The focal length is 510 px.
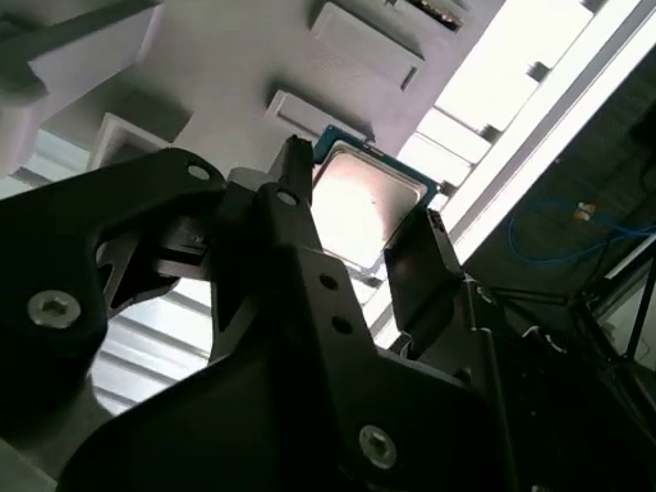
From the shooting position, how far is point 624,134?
115.3 centimetres

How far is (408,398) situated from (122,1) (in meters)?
0.220

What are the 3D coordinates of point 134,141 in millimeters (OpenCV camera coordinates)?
(-105, -57, 273)

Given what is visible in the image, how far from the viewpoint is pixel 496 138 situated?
0.933ft

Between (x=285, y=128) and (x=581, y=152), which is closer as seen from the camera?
(x=285, y=128)

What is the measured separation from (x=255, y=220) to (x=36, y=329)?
5.2 centimetres

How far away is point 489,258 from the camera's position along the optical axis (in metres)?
1.346

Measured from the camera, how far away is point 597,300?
4.225 ft

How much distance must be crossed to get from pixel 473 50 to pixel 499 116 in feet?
0.132

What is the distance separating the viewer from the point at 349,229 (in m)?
0.150

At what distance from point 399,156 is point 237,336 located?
0.214 m

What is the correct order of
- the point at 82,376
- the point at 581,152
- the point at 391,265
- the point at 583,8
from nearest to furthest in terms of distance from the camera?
the point at 82,376
the point at 391,265
the point at 583,8
the point at 581,152

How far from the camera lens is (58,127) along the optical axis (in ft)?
0.908

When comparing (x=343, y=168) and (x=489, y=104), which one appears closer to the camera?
(x=343, y=168)

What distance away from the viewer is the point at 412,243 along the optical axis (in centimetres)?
14.8

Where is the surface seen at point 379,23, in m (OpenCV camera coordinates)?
(0.025, -0.109, 0.244)

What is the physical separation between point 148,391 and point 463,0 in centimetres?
34.8

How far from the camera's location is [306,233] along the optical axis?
103 mm

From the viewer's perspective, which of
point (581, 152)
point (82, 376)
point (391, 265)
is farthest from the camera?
point (581, 152)

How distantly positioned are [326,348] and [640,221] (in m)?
1.426

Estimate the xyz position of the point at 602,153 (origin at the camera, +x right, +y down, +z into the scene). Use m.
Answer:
(0.645, -0.216, 1.181)

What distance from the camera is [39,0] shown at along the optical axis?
0.240m

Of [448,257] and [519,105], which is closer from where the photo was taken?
[448,257]
